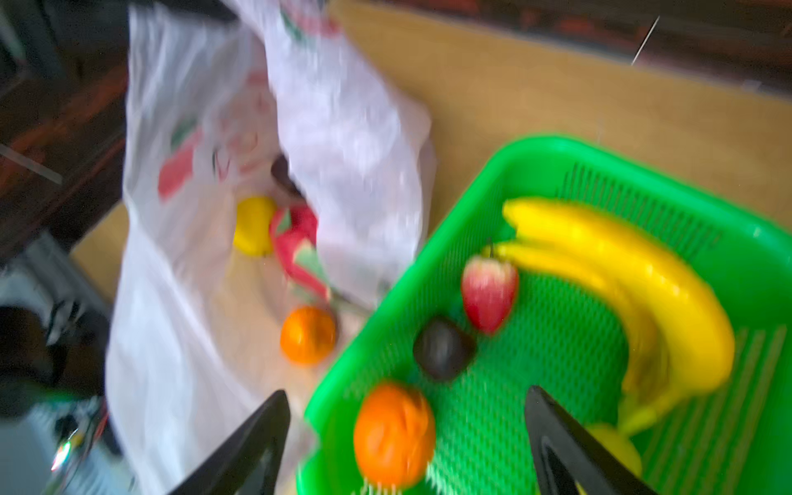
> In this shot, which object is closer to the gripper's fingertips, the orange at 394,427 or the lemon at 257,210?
the orange
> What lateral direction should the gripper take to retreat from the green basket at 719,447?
left
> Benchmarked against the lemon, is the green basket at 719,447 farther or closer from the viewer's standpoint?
closer
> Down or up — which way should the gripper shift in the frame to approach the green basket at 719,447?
down
